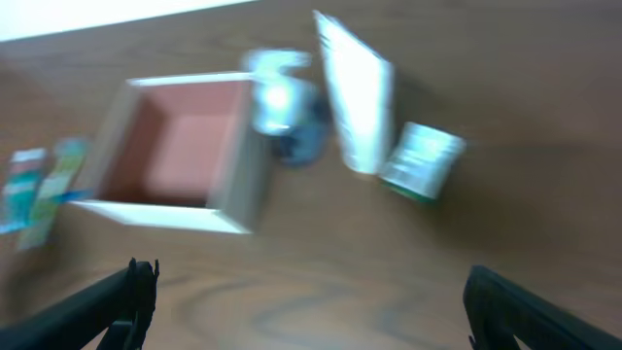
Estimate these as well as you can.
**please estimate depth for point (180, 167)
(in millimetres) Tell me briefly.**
About 483 mm.

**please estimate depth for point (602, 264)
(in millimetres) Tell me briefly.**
About 306 mm.

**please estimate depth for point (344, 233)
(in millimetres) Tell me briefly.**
About 382 mm.

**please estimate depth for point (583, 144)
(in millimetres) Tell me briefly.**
About 357 mm.

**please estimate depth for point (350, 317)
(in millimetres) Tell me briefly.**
About 342 mm.

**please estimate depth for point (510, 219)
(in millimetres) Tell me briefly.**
About 343 mm.

